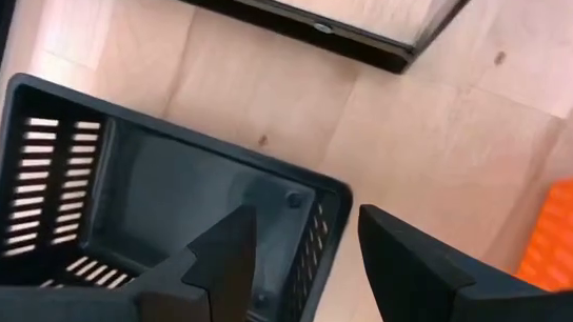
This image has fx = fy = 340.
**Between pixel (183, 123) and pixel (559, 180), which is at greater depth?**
pixel (183, 123)

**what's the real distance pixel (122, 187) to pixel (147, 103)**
approximately 53 millimetres

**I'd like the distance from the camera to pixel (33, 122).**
approximately 179 millimetres

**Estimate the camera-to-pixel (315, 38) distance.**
approximately 164 millimetres

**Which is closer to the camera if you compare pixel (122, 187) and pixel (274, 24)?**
pixel (274, 24)

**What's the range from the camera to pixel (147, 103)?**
approximately 192 millimetres

